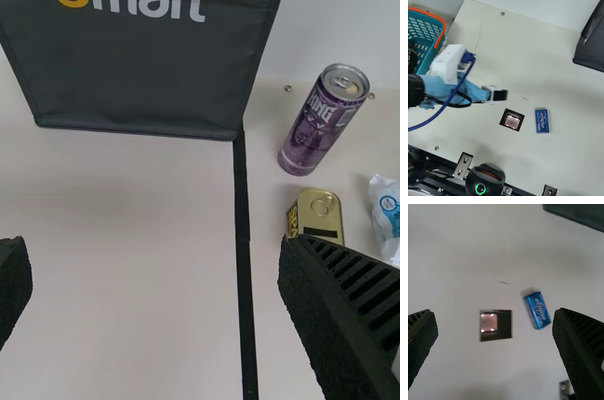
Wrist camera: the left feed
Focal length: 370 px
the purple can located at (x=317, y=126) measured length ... 159 millimeters.
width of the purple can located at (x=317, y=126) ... 56 millimeters.
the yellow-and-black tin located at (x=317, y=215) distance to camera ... 447 millimeters.
